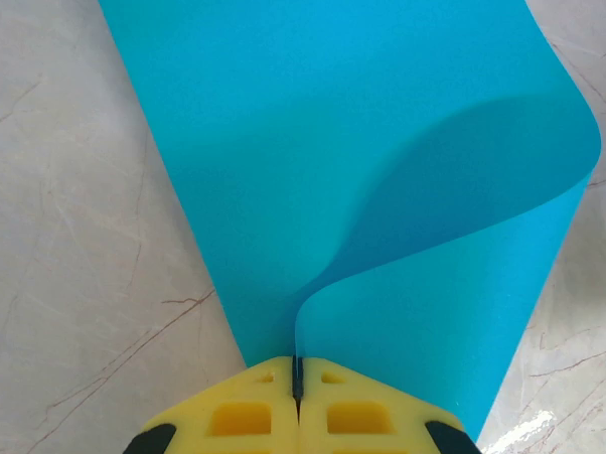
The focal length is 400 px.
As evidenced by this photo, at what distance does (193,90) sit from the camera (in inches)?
3.30

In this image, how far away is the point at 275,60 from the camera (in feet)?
0.290

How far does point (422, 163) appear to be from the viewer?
101mm

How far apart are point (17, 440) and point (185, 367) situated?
3.7cm

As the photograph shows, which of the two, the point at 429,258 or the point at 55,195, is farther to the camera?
the point at 429,258

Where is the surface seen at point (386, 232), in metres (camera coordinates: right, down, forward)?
(0.021, 0.001, 0.099)

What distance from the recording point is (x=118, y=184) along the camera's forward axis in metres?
0.082

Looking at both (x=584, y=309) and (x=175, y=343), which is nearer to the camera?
(x=175, y=343)

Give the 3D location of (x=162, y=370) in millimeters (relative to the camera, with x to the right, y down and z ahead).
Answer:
(-31, 32, 87)

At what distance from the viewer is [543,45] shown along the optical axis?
106 mm

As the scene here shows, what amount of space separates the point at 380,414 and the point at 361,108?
0.067 metres

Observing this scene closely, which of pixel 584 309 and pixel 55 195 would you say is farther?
pixel 584 309

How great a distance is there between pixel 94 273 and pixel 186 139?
3.4 cm

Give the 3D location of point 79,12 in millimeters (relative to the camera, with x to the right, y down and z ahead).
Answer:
(-45, -43, 78)

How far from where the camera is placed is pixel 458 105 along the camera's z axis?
4.04 inches

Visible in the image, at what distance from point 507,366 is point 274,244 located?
7.6 cm

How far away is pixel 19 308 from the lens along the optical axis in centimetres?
7.9

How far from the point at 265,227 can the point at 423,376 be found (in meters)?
0.057

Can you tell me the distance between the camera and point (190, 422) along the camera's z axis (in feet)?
0.205

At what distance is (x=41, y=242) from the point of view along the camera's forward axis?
7.9cm

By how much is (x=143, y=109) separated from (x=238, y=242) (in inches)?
1.35
